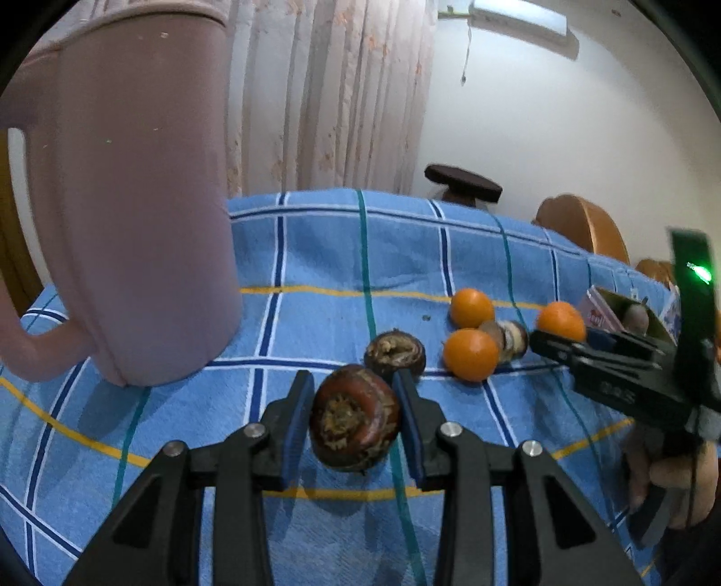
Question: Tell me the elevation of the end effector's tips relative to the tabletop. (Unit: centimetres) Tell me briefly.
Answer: The tips are 3.1 centimetres up.

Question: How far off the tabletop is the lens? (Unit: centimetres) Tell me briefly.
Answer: It's 14.0 centimetres up.

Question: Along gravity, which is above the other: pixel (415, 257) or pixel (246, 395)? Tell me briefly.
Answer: Pixel (415, 257) is higher.

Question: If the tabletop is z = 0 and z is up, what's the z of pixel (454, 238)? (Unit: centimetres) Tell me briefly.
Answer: Its height is 4.5 centimetres.

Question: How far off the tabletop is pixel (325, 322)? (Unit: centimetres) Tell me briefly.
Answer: It's 0.0 centimetres up.

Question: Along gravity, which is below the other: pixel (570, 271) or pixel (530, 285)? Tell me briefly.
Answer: It's pixel (530, 285).

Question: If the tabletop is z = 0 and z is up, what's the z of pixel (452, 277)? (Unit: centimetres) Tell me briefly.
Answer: Its height is 1.6 centimetres.

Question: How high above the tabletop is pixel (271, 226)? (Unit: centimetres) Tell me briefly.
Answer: Its height is 3.4 centimetres.

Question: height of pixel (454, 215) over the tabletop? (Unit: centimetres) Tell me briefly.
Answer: Its height is 6.1 centimetres.

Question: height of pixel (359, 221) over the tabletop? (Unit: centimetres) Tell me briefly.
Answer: It's 4.7 centimetres up.

